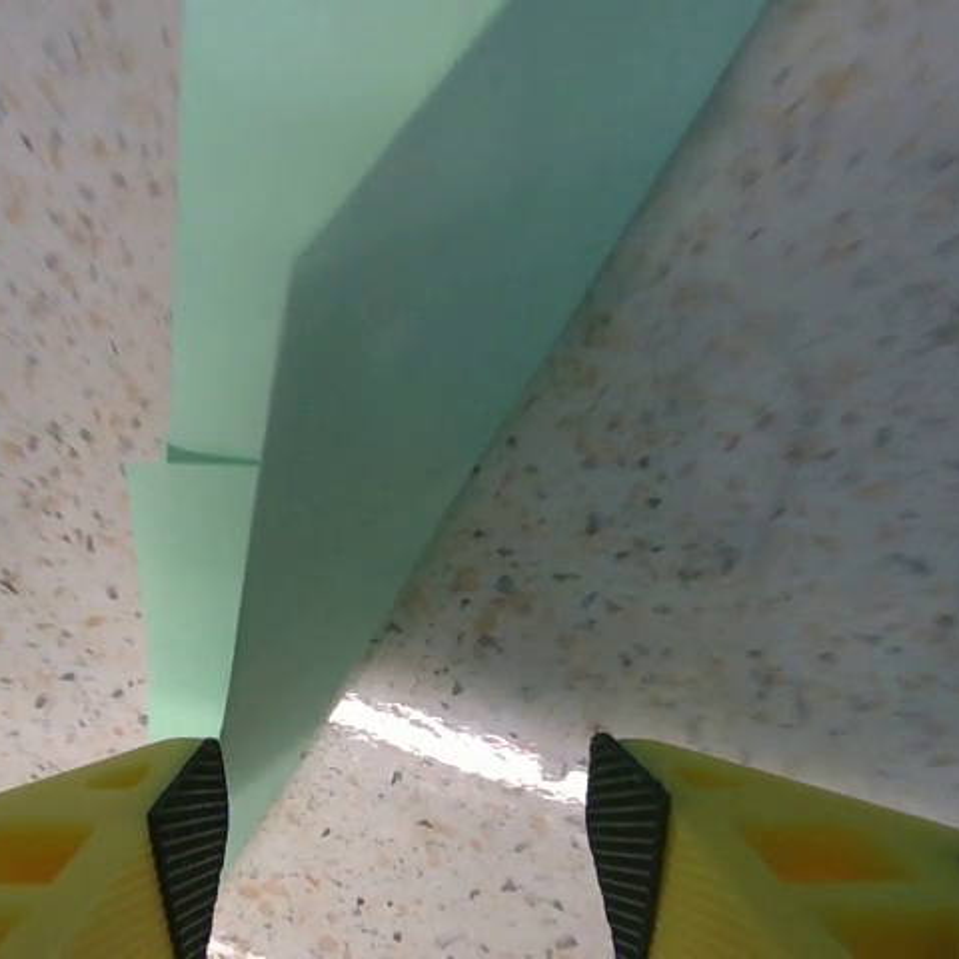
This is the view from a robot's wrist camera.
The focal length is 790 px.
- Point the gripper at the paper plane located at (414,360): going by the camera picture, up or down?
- up
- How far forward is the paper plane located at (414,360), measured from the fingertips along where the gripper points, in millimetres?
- 45 millimetres
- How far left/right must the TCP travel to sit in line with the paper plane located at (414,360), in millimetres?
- 1 millimetre to the right
